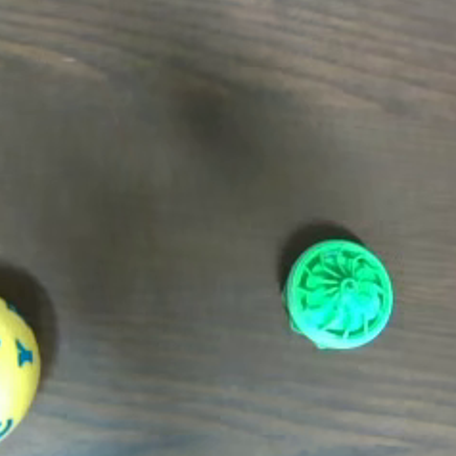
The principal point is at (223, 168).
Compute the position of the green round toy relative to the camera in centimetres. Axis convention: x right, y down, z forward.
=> (5.4, 5.7, 29.7)
